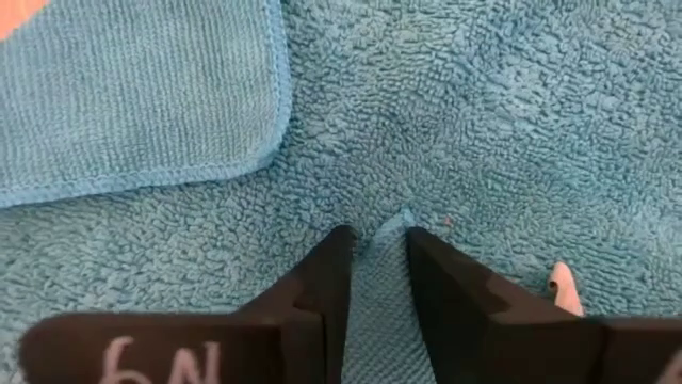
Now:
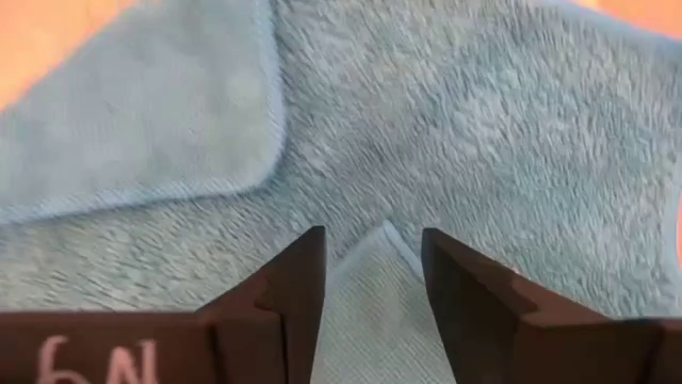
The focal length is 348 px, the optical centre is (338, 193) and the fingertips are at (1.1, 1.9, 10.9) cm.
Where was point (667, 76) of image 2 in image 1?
out of view
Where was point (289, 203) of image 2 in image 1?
[296, 189]
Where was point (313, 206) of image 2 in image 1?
[324, 191]
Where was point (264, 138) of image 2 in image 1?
[269, 113]
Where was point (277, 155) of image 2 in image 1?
[283, 133]
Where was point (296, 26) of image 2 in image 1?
out of view
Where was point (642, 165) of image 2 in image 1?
out of view
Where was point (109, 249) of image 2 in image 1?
[81, 247]
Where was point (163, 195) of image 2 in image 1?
[147, 184]
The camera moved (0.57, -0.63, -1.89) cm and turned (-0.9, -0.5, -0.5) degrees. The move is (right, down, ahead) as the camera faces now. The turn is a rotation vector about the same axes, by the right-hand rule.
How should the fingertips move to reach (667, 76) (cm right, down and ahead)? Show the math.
Match in image 1: out of view, so can't triangulate
Depth ≈ 13.6 cm
Right of the camera = (x - centre x) · depth / focal length = (667 - 338) · 13.6 / 348 = 12.9 cm
Down from the camera = (y - centre y) · depth / focal length = (76 - 193) · 13.6 / 348 = -4.6 cm
Offset = (right, down, depth) - fingertips = (12.9, -4.6, 13.6) - (1.1, 1.9, 10.9) = (11.8, -6.5, 2.7) cm
If I closed now, would that point be between the fingertips? no
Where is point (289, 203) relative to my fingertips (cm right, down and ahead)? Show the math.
Match in image 1: (296, 189)
Lens distortion: small
Without the rotation = (296, 189) rotated by (0.9, 0.5, 0.5) degrees = (299, 183)
Parallax in y = 183 - 203 = -20 px
Pixels from centre = 183 - 193 = -10 px
Depth = (focal length · move down - pixels from centre · move ahead) / parallax = (348 · (-0.63) - (-10) · (-1.89)) / (-20) = (-219.24 - 18.9) / (-20) = -238.14 / (-20) = 11.9 cm
Right of the camera = (x - centre x) · depth / focal length = (289 - 338) · 11.9 / 348 = -1.7 cm
Down from the camera = (y - centre y) · depth / focal length = (203 - 193) · 11.9 / 348 = 0.3 cm
Offset = (right, down, depth) - fingertips = (-1.7, 0.3, 11.9) - (1.1, 1.9, 10.9) = (-2.8, -1.6, 1.0) cm
If I closed now, would that point be between the fingertips? maybe
